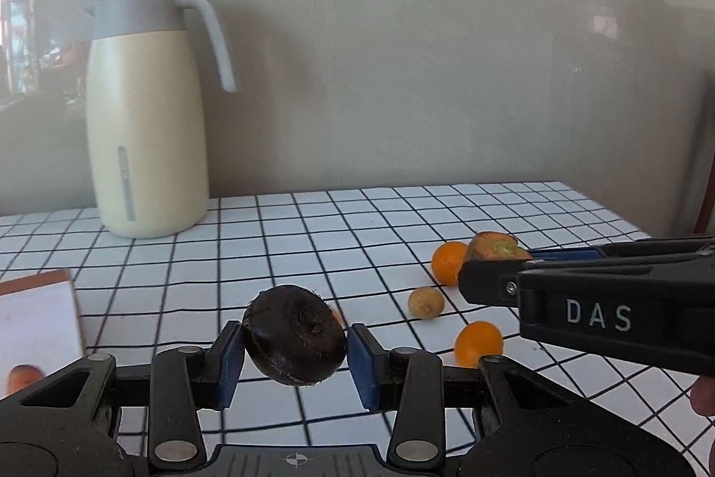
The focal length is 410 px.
In OpenGL-style texture coordinates with v = 0 at the bottom of the image, which has the greater v, the orange seen at (448, 259) or the dark round fruit seen at (295, 340)?
Answer: The orange
Switching sharp focus from the dark round fruit seen at (295, 340) to the orange seen at (448, 259), should the focus distance move nearer or farther?
Answer: Farther
Suppose someone stood far beyond both objects, looking straight back toward the camera. Which would be farther from them, the dark round fruit seen at (295, 340) or the orange seen at (448, 259)?
Answer: The dark round fruit
